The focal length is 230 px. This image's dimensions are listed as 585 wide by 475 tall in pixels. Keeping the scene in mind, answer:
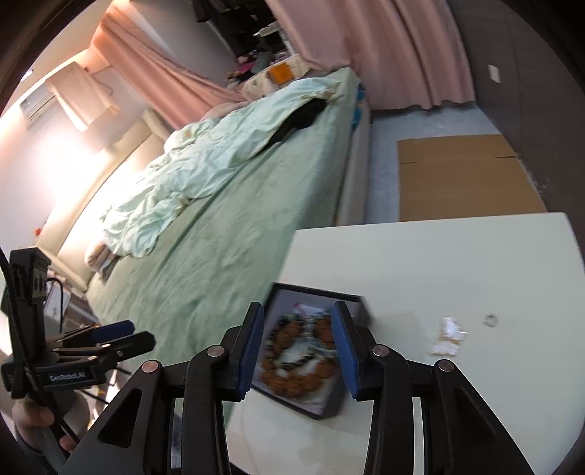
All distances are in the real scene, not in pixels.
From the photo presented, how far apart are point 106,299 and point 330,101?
1.276m

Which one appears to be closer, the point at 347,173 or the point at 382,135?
the point at 347,173

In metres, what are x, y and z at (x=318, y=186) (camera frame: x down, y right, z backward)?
(-0.138, 0.048, -0.463)

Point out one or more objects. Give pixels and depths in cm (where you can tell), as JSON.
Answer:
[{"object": "small pale earring", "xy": [450, 334], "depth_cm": 17.2}, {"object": "bracelets", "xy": [296, 362]}, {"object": "ring", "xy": [490, 320]}]

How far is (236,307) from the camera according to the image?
33.6 cm

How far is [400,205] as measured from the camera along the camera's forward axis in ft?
2.770

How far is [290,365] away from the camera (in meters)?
0.201

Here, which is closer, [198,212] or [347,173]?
[198,212]

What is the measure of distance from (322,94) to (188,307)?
2.469ft

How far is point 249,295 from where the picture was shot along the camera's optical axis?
337 mm

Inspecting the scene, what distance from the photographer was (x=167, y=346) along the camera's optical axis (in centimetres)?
36.2

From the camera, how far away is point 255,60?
1.731 m

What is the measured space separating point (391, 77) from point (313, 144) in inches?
42.40

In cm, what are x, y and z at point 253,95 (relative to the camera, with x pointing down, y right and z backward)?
(-124.3, -33.6, -146.1)

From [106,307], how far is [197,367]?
40.93 inches

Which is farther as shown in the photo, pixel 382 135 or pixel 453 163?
pixel 382 135

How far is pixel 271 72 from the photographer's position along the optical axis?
41.39 inches

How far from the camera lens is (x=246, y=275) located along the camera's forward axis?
0.367m
